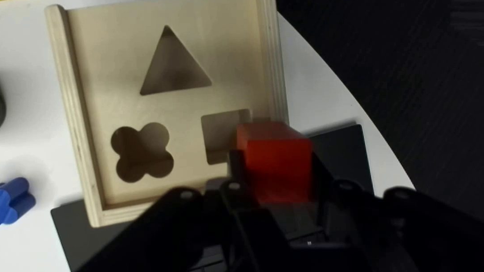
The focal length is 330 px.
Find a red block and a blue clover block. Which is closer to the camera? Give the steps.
Red block: pixel (277, 163), depth ≈ 14.5 cm
Blue clover block: pixel (1, 206), depth ≈ 30.0 cm
Depths: 14.5 < 30.0
Closer: red block
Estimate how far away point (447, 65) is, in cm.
126.3
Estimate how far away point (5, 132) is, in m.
0.329
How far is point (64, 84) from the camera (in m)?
0.196
